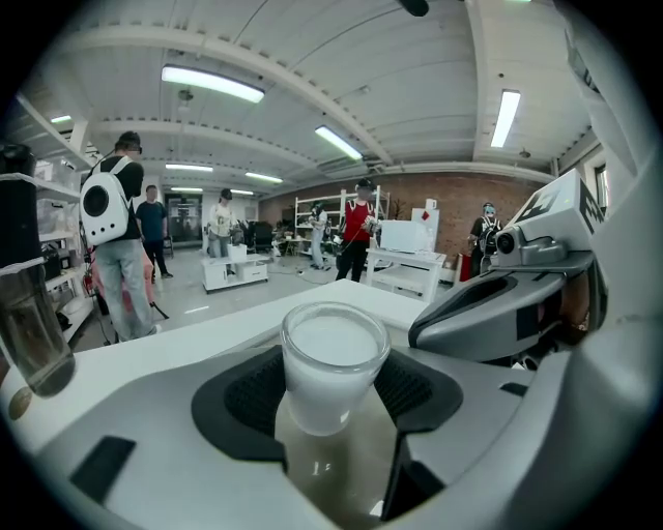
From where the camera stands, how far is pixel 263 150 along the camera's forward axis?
302.4 centimetres

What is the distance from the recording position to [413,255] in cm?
117.8

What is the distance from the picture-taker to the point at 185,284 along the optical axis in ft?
6.974

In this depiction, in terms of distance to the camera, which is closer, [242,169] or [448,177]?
[448,177]

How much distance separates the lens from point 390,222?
4.271 ft

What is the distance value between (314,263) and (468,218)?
3816 mm

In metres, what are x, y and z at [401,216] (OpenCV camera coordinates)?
(1.757, -1.233, 3.627)

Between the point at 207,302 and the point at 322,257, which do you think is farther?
the point at 322,257

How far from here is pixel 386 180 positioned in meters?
3.712

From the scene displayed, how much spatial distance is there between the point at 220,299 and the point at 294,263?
7.963 feet

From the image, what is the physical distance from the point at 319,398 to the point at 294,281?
2.826m

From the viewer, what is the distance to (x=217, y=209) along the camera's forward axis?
2.167 metres

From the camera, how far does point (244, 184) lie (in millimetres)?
5277

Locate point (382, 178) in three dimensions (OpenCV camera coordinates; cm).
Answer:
(138.7, -235.1, 377.2)

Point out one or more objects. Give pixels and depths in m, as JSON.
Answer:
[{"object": "red brick back wall", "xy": [436, 194], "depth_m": 3.031}]

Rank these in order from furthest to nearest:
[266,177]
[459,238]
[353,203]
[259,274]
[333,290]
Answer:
[266,177]
[459,238]
[259,274]
[353,203]
[333,290]

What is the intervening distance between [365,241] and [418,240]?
2.205 feet

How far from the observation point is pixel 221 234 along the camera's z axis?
229.7cm
